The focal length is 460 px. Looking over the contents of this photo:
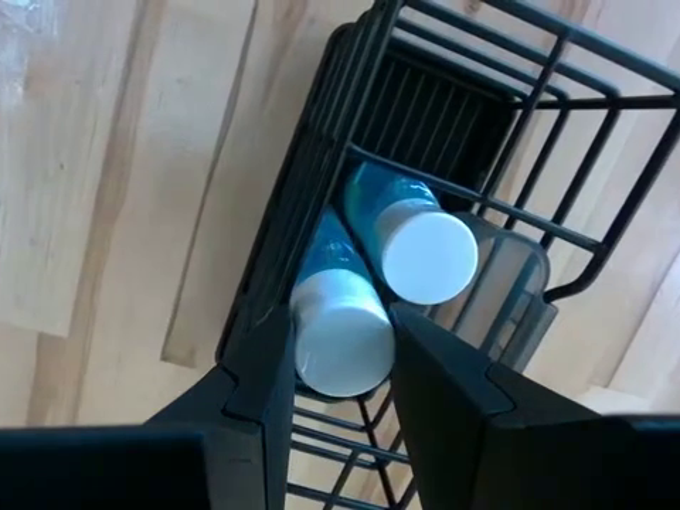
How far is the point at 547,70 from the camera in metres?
0.119

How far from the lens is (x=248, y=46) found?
0.180 m

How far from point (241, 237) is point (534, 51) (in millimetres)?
132

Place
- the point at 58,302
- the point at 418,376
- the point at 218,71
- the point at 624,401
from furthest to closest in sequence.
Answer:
the point at 624,401
the point at 58,302
the point at 218,71
the point at 418,376

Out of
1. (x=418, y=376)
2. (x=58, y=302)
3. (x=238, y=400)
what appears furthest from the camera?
(x=58, y=302)

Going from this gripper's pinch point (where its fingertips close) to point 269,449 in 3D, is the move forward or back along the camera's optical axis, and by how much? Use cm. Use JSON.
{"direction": "back", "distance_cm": 4.9}

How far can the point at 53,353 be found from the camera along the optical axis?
0.210m

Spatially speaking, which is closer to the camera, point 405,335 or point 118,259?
point 405,335

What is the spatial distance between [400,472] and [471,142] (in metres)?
0.182

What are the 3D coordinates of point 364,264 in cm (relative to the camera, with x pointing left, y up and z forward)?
(-0.6, -0.2, 12.3)

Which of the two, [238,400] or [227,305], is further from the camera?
[227,305]

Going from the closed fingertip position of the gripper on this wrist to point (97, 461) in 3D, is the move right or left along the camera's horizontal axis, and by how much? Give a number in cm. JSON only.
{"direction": "left", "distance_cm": 2.0}

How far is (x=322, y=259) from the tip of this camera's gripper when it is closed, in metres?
0.019

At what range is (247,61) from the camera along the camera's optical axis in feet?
0.598

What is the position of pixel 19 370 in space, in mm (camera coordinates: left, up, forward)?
(156, -56, 211)

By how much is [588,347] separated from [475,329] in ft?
0.497

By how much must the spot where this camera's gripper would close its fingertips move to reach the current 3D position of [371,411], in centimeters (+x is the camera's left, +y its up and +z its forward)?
(-1.4, -6.5, 13.5)

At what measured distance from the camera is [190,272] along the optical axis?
20.7cm

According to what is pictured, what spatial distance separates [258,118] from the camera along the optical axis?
0.190m

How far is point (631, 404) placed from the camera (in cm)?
26.6

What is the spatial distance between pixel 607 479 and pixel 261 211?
175 mm

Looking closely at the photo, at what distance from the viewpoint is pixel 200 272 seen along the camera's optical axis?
208mm

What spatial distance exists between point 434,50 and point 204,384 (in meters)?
0.171

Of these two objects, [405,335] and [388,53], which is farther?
[388,53]

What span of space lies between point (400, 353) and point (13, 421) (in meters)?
0.228

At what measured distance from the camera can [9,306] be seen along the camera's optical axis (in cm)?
20.0

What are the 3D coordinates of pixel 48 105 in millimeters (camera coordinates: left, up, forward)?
(118, 61, 176)
